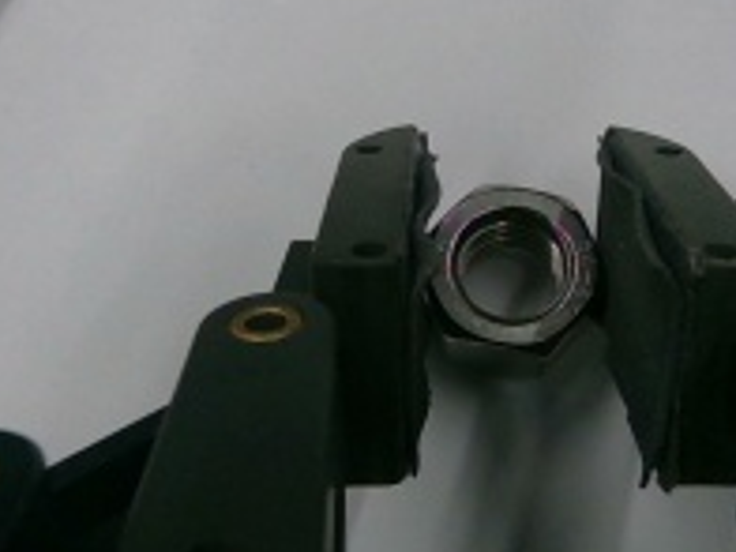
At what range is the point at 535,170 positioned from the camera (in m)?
0.117

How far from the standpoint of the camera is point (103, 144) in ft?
0.429

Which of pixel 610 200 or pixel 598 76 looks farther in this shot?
pixel 598 76

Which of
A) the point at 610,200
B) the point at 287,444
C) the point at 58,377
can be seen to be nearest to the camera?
the point at 287,444

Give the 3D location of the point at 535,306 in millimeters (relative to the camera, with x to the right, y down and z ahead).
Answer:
(20, 4, 98)

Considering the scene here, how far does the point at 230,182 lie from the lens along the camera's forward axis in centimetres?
12.4

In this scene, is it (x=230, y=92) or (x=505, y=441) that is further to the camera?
(x=230, y=92)

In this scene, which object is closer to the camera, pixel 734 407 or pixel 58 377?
pixel 734 407

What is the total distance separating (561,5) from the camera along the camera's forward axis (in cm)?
12.9

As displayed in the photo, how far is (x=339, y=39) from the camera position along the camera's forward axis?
0.132m

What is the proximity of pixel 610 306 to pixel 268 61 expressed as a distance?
7.0 centimetres

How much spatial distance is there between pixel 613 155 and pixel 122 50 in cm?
8.5

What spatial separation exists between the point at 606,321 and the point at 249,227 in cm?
5.4

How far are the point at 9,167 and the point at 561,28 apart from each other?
89 millimetres

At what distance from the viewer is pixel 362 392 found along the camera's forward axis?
0.079 metres

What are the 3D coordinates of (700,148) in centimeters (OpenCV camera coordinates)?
(4.9, -1.9, 11.5)

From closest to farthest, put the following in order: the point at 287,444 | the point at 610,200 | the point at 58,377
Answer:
the point at 287,444
the point at 610,200
the point at 58,377

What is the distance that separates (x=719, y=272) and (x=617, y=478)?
1.51 inches

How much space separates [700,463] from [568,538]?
0.024 m

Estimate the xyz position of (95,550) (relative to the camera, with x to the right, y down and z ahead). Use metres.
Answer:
(-0.021, 0.021, 0.067)

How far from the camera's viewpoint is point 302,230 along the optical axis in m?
0.119

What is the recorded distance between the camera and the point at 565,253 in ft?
0.303

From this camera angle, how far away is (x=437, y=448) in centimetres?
10.4
